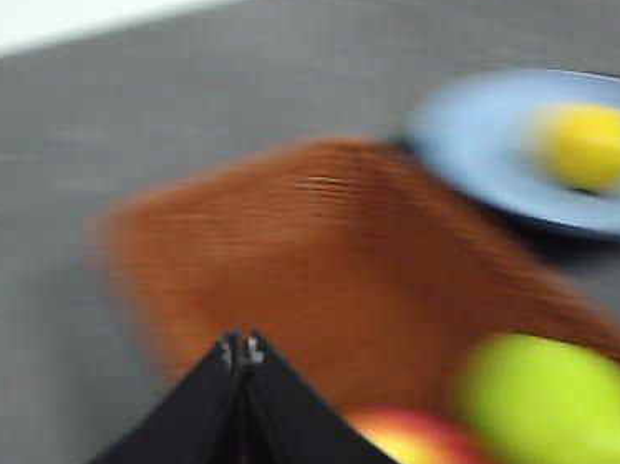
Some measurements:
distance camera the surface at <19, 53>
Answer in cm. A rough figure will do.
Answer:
75 cm
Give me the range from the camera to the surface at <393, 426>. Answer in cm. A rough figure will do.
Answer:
31 cm
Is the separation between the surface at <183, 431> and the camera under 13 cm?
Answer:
yep
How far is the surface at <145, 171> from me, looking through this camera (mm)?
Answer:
583 mm
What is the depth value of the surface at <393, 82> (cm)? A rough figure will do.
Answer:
67 cm
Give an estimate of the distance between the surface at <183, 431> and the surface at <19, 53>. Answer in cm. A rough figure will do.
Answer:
74 cm
